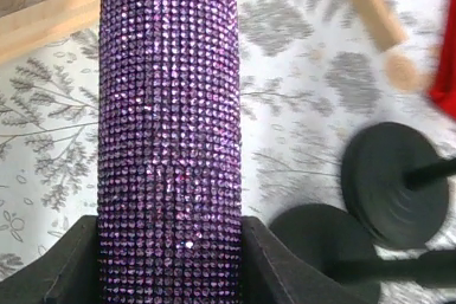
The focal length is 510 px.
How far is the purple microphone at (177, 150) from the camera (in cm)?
13.0
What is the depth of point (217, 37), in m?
0.132
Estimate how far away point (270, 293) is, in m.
0.088
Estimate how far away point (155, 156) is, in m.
0.121
